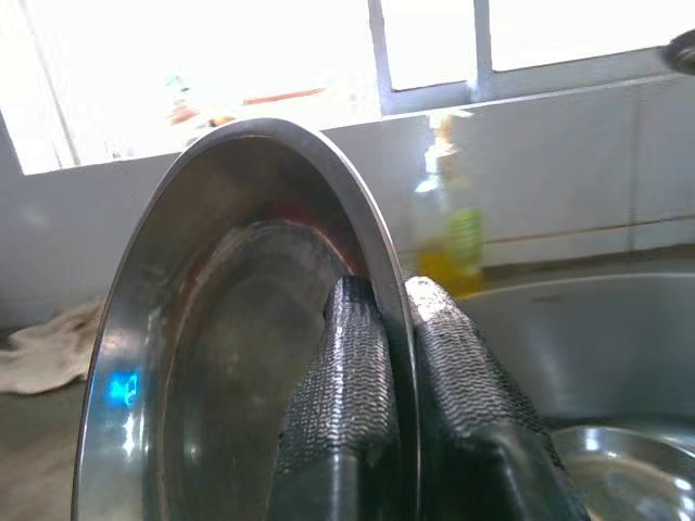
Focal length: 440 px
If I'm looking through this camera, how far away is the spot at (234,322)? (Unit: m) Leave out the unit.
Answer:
0.186
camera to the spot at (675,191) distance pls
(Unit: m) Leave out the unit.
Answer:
0.499
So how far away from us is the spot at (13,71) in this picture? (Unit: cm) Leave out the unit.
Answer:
54.2
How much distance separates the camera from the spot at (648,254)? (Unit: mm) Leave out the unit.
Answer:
508
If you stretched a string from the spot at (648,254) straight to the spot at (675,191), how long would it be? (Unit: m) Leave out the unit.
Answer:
0.076
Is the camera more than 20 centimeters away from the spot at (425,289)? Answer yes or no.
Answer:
No.
